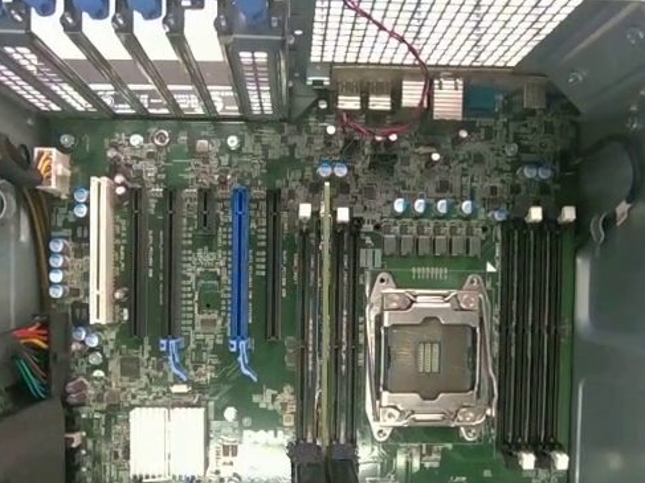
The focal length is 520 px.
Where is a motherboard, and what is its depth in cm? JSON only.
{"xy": [273, 285], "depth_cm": 31.9}
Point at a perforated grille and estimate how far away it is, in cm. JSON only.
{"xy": [462, 20], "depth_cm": 23.3}
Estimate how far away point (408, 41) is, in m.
0.254
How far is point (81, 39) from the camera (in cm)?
21.4
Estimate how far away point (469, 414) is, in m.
0.321
